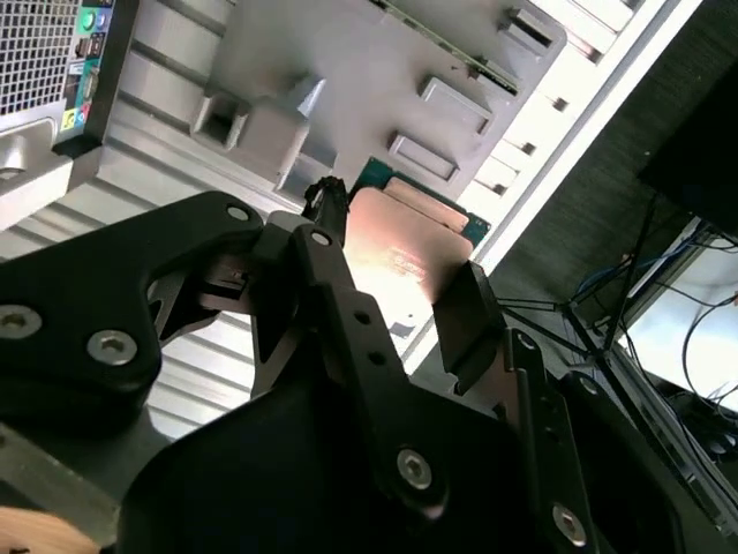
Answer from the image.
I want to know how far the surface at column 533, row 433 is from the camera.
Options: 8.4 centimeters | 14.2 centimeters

8.4 centimeters

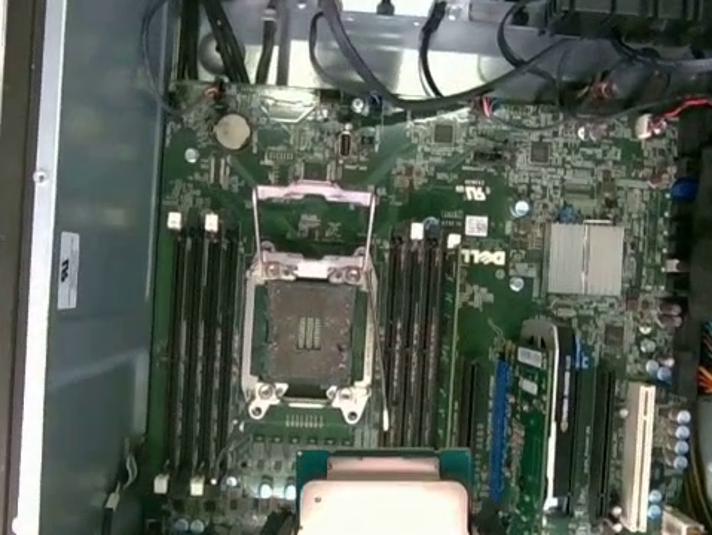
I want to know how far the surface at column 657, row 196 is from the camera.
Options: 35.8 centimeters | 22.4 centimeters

35.8 centimeters

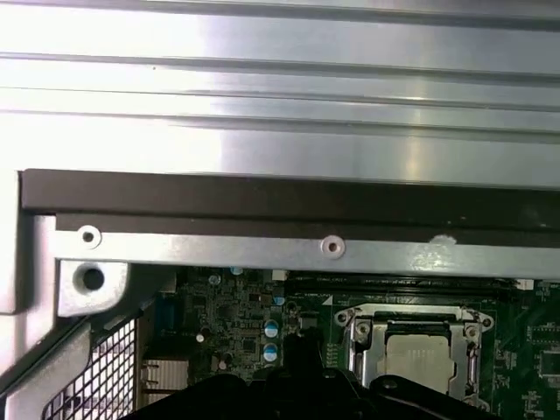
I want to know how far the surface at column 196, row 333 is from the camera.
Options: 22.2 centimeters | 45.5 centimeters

22.2 centimeters

